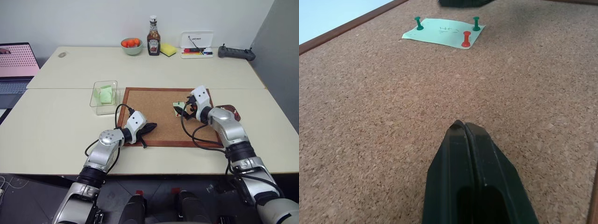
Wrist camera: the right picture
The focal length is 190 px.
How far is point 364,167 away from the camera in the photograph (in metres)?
0.099

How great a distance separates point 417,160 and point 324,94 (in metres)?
0.099

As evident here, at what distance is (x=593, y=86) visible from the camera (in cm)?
12.4

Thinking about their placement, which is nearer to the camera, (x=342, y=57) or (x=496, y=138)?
(x=496, y=138)

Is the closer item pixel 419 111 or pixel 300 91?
pixel 419 111

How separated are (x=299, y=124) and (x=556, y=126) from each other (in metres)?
0.163

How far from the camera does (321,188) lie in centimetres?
9.3

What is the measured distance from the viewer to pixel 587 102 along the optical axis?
0.116 m

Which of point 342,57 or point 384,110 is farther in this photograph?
point 342,57

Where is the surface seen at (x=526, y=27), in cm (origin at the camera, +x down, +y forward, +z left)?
(-8.7, 18.7, -7.9)

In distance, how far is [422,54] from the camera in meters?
0.168

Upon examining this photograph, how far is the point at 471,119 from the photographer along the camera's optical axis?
4.48 inches

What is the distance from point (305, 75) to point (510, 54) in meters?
0.180

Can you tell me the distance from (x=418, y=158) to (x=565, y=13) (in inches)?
8.70

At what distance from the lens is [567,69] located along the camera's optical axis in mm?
138

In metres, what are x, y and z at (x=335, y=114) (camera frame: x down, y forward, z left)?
(0.002, 0.126, 0.077)

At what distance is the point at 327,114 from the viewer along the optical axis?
0.418 feet

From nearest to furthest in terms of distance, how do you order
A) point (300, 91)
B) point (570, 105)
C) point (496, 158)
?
point (496, 158) < point (570, 105) < point (300, 91)

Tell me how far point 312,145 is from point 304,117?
0.095 feet

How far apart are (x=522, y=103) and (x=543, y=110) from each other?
0.013 meters

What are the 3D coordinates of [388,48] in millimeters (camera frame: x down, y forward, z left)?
(-63, 182, 58)

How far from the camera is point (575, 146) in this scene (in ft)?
0.317

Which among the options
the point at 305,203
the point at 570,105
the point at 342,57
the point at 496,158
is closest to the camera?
the point at 496,158
